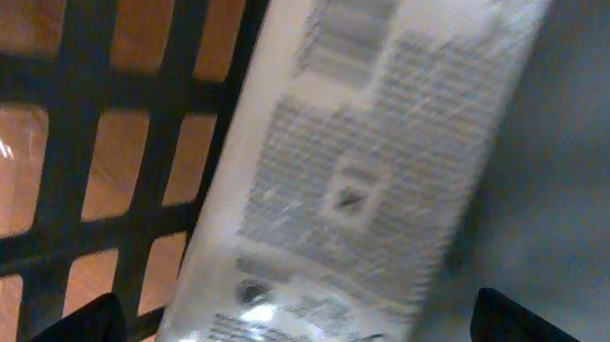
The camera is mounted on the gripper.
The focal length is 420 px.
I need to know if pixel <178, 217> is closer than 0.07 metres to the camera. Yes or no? no
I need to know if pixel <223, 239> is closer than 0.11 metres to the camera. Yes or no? yes
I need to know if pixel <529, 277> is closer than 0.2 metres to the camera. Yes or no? yes
